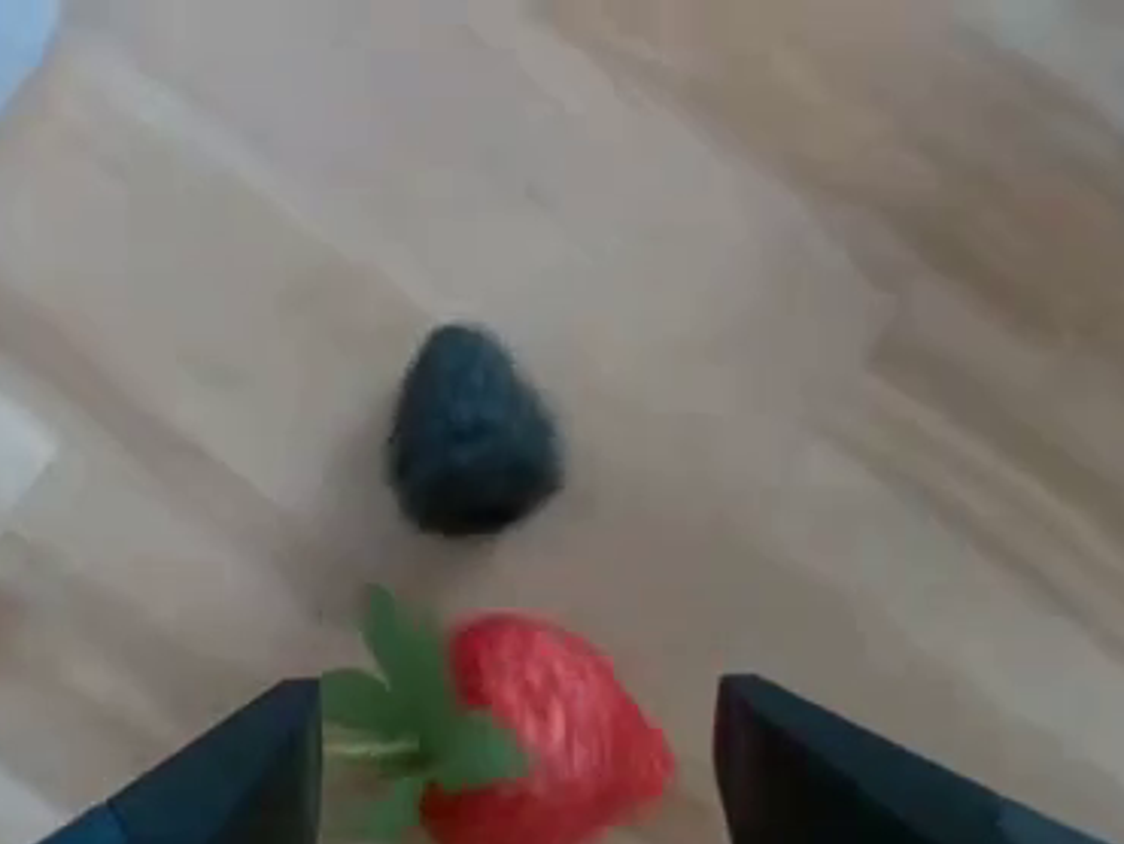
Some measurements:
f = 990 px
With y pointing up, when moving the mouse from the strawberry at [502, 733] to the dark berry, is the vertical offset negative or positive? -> Positive
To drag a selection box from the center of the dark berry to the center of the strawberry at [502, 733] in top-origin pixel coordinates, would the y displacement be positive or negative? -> Positive
